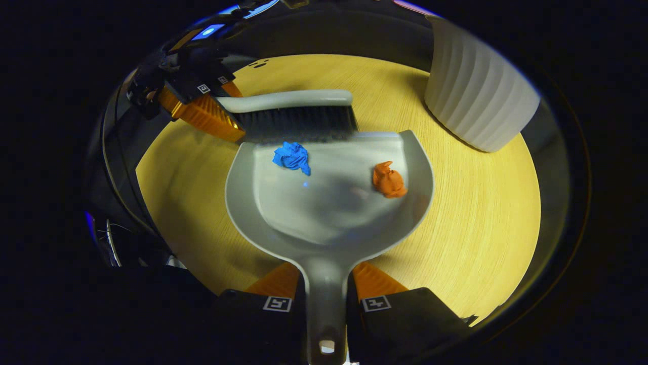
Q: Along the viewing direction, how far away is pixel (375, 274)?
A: 0.098 m
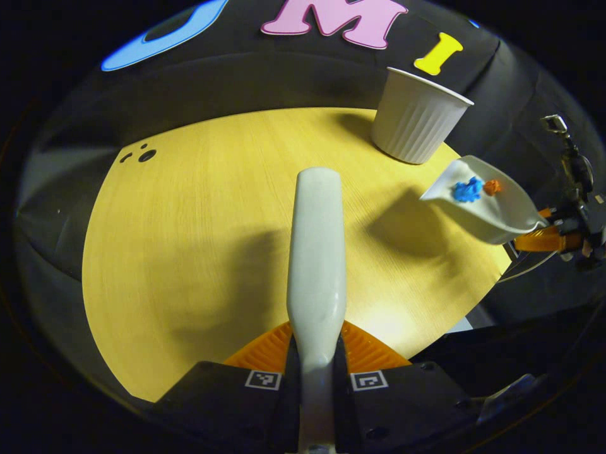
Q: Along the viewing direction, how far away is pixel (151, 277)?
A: 0.271 m
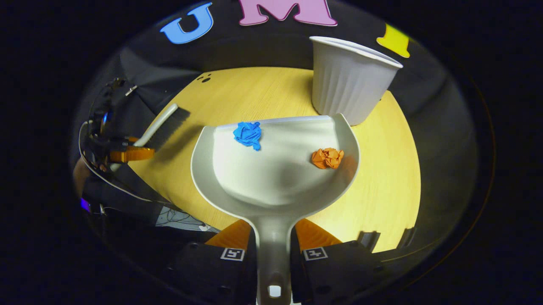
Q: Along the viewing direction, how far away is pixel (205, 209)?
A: 0.175 m
